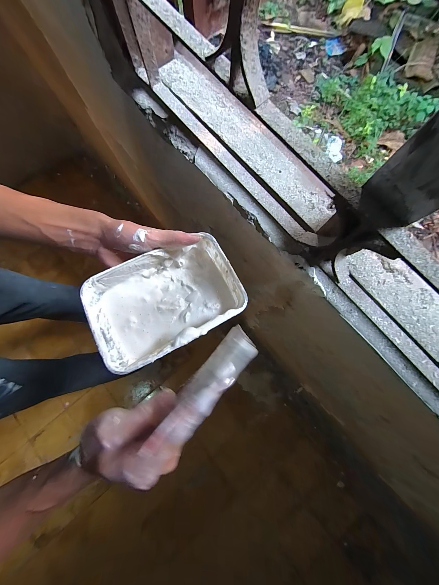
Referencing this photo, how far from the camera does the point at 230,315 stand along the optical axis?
239 millimetres

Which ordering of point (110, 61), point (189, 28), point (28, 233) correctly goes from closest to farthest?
point (189, 28) < point (28, 233) < point (110, 61)

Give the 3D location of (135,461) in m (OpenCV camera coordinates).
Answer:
(-0.060, 0.121, 0.151)

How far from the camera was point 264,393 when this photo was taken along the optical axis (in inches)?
40.50

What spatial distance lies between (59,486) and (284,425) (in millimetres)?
1110

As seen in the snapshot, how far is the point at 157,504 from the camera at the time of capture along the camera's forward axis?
1.129 meters

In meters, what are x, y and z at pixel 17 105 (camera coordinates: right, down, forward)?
(-1.099, -1.018, 1.149)

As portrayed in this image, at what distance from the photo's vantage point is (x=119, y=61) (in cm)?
34.1

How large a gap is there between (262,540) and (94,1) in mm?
1680

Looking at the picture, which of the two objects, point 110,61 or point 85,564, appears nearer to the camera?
point 110,61

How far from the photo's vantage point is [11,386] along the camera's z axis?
1.484 ft

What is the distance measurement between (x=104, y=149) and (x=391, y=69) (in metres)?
1.969

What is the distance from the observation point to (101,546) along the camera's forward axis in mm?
982

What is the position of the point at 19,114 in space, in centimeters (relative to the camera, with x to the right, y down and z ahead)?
(-111.7, -99.4, 117.5)

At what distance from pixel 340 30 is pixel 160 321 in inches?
101.35

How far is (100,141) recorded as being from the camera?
1.210m

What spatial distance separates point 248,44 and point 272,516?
5.091 feet

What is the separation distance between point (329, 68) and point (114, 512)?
315.5cm

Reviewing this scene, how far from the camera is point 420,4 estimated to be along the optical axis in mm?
1435

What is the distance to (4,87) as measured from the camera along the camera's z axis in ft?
3.588

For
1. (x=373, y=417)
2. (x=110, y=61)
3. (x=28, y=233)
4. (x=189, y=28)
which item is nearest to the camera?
(x=189, y=28)

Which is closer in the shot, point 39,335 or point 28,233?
point 28,233

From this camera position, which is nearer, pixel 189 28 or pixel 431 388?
pixel 189 28
